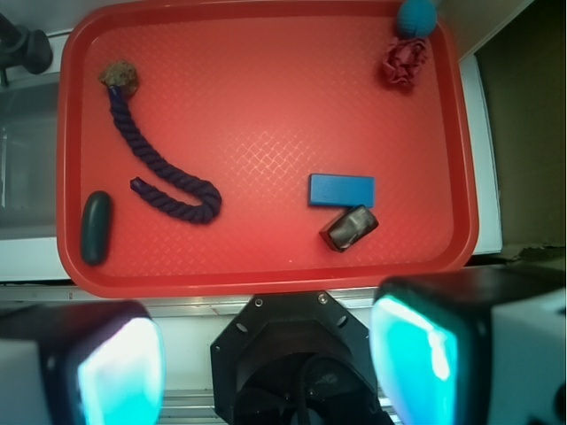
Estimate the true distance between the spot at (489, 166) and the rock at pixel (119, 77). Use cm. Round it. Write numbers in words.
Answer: Thirty-eight centimetres.
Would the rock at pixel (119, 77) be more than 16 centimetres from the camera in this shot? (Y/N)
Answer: Y.
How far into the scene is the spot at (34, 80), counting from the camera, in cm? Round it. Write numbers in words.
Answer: Twenty-nine centimetres.
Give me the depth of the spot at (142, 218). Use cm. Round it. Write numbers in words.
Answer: Twenty-eight centimetres.
